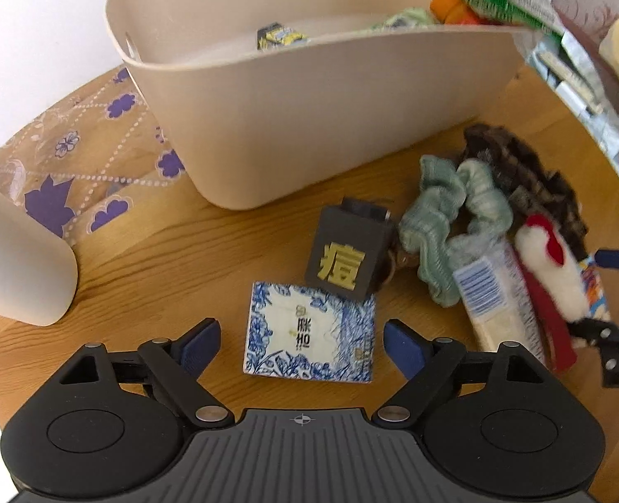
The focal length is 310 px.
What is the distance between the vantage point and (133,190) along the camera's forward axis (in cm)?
18.3

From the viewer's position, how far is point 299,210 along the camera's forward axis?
0.615ft

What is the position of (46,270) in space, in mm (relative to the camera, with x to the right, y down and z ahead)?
(-149, 11, 127)

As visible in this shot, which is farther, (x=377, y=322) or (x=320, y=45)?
(x=377, y=322)

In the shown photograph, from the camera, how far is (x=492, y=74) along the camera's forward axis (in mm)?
145

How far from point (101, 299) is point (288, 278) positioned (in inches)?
4.64

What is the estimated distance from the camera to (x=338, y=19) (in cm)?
25.0

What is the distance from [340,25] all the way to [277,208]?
21.8 cm

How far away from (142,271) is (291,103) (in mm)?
131

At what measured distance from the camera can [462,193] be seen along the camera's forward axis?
0.578 feet

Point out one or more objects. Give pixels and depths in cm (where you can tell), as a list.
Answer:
- blue-and-white floral tissue pack (310, 338)
- dark block (347, 254): 14.7 cm
- clear wrapper (496, 300)

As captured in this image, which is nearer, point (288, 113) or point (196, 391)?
point (196, 391)

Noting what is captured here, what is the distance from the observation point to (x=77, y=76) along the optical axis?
0.655 feet

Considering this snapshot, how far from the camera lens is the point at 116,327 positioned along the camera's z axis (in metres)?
0.152

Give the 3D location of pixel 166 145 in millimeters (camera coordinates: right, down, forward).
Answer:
(-104, -77, 198)

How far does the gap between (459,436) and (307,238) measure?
0.144 meters

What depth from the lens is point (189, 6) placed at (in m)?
0.170

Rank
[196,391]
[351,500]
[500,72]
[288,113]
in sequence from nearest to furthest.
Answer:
[351,500], [196,391], [288,113], [500,72]
